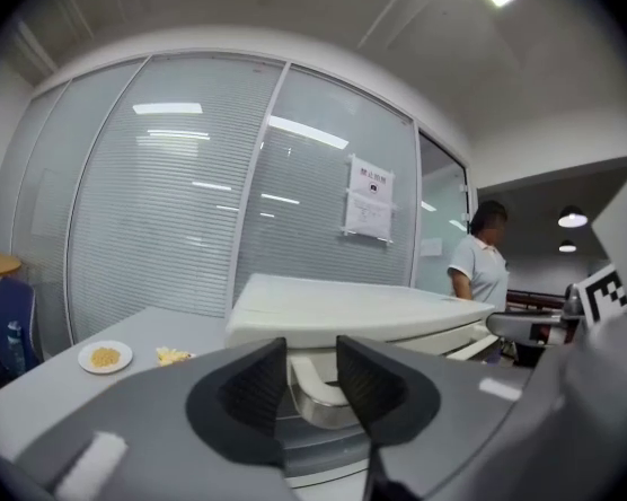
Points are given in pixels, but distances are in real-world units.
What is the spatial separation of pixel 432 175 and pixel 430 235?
0.557 meters

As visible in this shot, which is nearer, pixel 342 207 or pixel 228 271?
pixel 228 271

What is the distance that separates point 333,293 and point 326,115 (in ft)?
3.630

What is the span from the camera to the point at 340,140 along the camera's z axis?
2.944ft

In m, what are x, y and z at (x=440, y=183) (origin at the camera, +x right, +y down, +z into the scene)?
(1.212, -0.649, 1.352)

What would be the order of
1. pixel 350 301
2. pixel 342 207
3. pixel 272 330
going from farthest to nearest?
pixel 342 207 > pixel 350 301 > pixel 272 330

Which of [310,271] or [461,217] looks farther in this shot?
[461,217]

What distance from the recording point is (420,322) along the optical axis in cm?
14.2

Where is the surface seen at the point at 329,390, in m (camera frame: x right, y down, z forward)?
(0.010, 0.082, 0.081)

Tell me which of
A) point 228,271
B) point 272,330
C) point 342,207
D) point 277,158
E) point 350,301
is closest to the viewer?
point 272,330

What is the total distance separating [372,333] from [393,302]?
0.059m

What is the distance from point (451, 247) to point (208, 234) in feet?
6.631

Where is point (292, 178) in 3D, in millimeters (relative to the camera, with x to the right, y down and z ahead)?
(-104, -362, 813)

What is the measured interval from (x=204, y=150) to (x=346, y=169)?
29.73 inches

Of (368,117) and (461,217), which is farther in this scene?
(461,217)

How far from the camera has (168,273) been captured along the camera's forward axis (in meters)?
0.623

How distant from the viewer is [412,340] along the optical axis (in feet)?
0.441

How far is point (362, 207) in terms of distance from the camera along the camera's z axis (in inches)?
36.40

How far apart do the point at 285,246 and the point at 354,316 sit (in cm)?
69.8

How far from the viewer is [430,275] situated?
1.545 m

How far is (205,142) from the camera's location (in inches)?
26.56

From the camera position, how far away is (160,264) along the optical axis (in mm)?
611

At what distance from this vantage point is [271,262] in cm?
78.0
